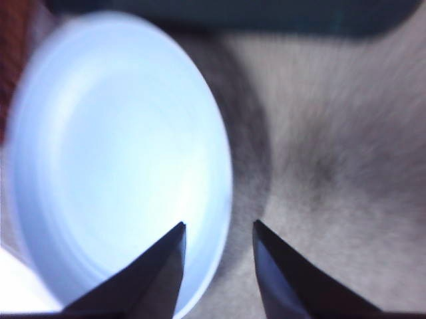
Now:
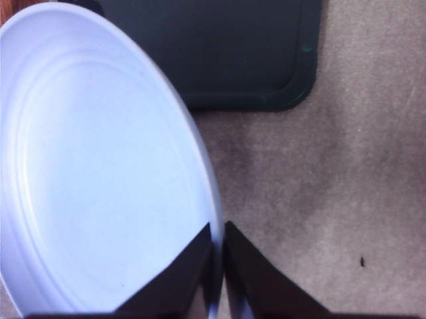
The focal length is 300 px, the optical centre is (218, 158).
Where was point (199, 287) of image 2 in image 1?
on the gripper
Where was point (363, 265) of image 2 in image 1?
out of view
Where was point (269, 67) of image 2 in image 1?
out of view
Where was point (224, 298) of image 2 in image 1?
[248, 275]
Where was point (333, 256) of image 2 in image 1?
[407, 253]
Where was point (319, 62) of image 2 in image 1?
out of view
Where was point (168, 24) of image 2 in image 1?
out of view
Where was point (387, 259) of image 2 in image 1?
out of view
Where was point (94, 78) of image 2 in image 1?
out of view
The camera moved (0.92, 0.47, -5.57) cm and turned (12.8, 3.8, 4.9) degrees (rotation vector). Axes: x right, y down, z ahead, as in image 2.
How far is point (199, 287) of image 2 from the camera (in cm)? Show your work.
In image 1: it moves with the camera, so can't triangulate
Depth: about 7.6 cm
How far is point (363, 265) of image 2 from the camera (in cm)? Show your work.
In image 1: out of view, so can't triangulate
Depth: about 17.3 cm
